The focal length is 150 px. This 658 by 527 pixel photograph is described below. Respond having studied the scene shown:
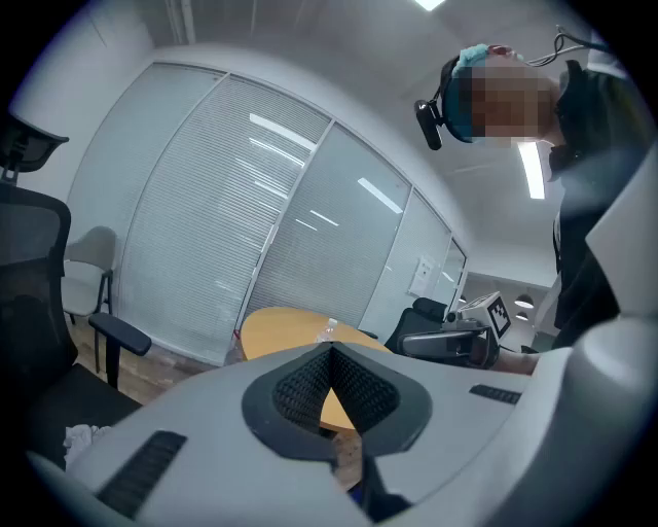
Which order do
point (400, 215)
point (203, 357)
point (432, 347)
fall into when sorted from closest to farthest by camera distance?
point (432, 347) → point (203, 357) → point (400, 215)

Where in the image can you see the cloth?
(77, 440)

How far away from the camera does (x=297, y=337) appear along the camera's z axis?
0.749 metres

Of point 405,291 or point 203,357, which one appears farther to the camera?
point 405,291

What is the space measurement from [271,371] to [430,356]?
20.0cm

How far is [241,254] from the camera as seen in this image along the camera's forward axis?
3.408 ft

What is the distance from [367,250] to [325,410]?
1213mm

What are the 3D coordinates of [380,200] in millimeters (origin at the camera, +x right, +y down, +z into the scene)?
(485, -615, 1370)

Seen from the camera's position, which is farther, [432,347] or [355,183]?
[355,183]

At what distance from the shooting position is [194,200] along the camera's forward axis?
856mm

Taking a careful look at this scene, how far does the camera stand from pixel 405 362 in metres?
0.073

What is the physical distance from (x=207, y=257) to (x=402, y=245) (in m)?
1.733

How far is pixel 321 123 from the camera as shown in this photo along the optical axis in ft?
3.593

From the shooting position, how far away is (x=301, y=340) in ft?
2.419

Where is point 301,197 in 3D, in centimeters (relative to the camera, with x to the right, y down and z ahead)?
(-21.3, -52.5, 113.2)

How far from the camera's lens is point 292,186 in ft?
3.629

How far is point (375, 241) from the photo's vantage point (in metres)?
1.396

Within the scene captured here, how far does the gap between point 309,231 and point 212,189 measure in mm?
793
